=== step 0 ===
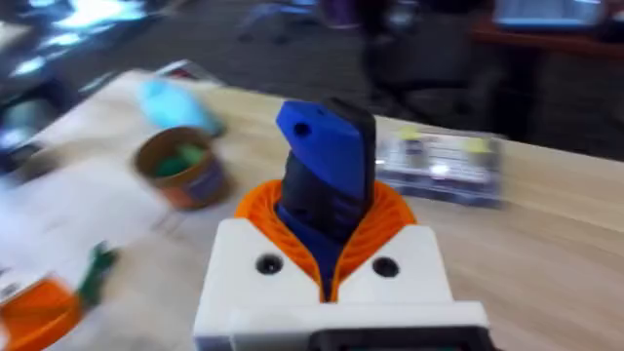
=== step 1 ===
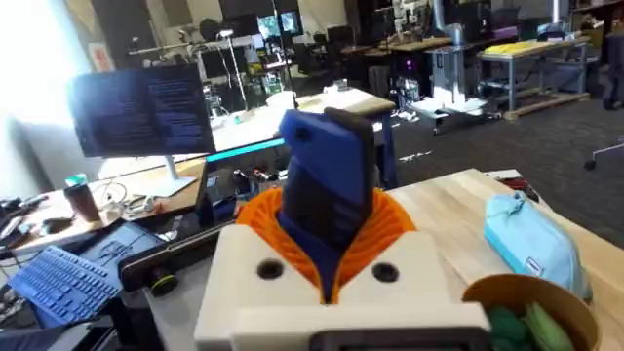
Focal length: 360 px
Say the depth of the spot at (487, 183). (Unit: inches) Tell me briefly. Roughly 36.8 inches from the viewpoint.
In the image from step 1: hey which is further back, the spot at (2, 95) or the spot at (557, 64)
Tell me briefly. It would be the spot at (557, 64).
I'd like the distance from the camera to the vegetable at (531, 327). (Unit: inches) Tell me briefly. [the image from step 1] Roughly 16.9 inches from the viewpoint.
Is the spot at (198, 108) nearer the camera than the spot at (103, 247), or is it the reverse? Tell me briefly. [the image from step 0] Pretty sure it's the spot at (103, 247).
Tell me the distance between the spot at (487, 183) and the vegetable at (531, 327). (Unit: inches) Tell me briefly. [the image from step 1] About 22.1 inches, straight-line.
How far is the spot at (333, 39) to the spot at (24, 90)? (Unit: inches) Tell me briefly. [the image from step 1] Best guess: 170.1 inches.
